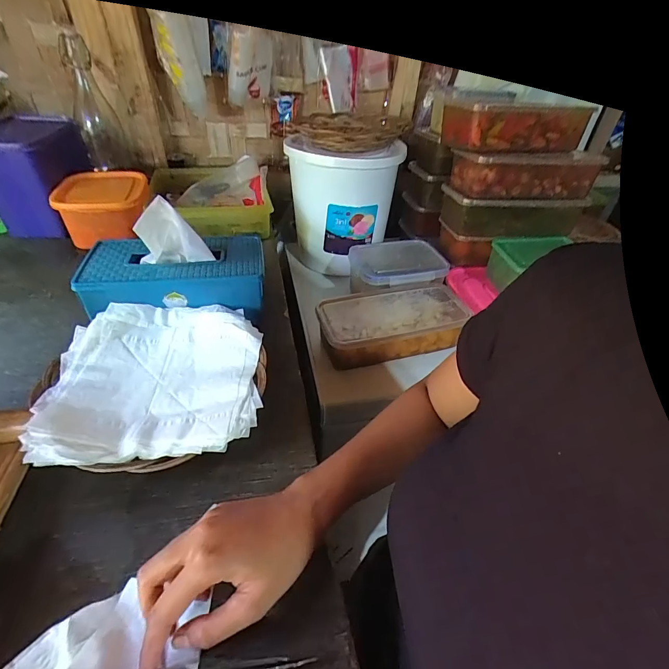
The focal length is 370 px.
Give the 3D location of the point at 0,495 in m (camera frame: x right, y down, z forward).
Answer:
(-0.294, 0.142, 0.329)

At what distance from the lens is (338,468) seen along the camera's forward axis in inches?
12.83

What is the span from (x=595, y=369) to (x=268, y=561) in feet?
1.371

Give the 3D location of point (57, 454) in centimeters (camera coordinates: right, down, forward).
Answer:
(-23.7, 10.3, 31.9)

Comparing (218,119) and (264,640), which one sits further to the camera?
(218,119)

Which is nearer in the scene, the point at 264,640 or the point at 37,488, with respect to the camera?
the point at 264,640

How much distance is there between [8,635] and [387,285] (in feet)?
2.005

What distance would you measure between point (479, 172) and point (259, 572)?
2.085 ft

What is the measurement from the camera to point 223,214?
719mm

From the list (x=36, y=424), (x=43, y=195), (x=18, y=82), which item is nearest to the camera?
(x=36, y=424)

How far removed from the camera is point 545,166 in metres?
0.628

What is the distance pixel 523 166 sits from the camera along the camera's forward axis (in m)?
0.619

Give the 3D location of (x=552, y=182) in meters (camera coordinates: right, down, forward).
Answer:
(0.377, -0.263, 0.644)

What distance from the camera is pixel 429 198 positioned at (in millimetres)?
773

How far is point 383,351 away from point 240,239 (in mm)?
285

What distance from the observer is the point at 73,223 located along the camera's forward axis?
0.654 meters

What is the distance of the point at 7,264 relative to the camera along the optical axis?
2.080ft

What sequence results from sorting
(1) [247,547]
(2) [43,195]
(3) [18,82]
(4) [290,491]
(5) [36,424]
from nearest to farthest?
(1) [247,547]
(4) [290,491]
(5) [36,424]
(2) [43,195]
(3) [18,82]

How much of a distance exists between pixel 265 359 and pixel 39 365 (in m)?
0.286

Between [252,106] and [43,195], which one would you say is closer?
[43,195]

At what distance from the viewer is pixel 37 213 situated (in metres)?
0.665

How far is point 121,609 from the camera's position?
281mm

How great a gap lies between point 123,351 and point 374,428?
312 millimetres
